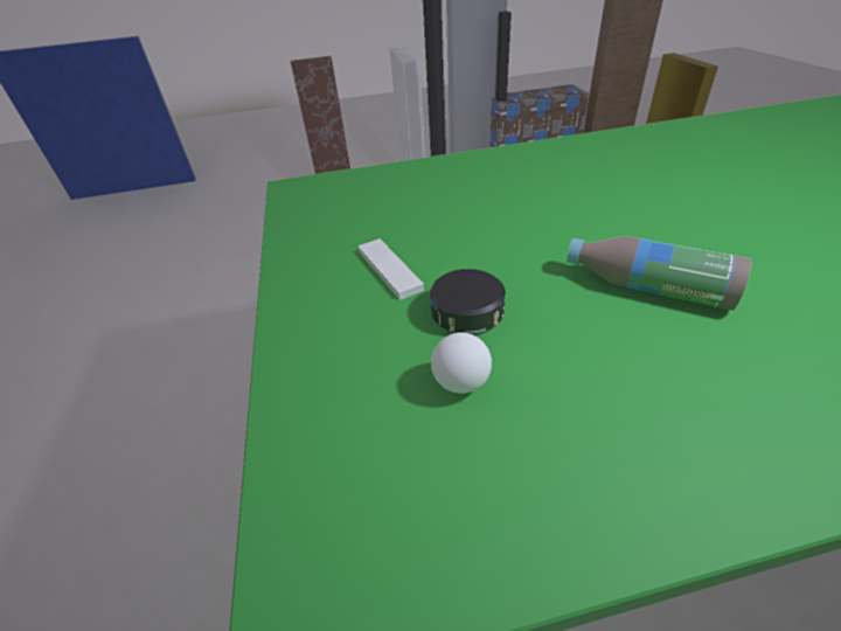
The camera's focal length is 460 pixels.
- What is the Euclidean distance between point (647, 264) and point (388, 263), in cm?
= 30.9
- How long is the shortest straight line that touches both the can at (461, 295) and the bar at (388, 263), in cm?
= 2.6
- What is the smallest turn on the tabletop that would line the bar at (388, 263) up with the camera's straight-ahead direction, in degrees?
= 25
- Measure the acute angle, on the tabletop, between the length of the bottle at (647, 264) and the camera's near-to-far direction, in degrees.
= 59
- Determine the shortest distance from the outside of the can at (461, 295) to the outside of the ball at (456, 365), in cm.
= 3.8
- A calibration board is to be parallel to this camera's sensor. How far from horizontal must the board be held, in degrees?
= 50
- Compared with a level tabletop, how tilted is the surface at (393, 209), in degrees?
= 0
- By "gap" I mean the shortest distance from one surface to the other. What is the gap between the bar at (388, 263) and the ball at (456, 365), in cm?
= 12.5
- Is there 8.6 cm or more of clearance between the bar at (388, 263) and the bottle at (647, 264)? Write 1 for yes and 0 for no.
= 1
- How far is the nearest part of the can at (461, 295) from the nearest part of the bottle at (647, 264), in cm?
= 9.7
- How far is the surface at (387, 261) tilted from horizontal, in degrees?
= 0
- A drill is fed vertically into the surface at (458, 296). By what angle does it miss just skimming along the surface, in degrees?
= 90
